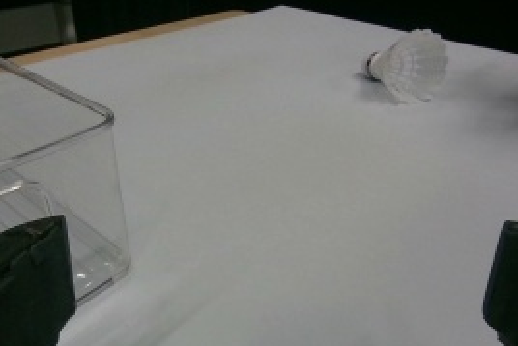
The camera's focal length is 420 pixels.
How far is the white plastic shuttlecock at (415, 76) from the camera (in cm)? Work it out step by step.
Physical size ≈ 6.1 cm
Opposite edges: (396, 42), (428, 100)
Size in pixels = √((428 − 396)² + (100 − 42)²) = 66 px
Distance = focal length × physical size ÷ size in pixels = 420 × 6.1 ÷ 66 = 38.8 cm
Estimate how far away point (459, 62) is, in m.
0.487
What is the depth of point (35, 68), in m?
0.405
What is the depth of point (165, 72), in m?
0.411
